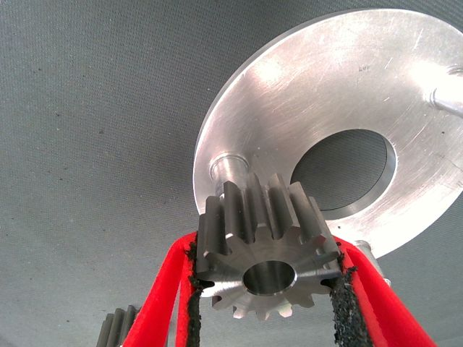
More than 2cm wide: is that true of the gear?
yes

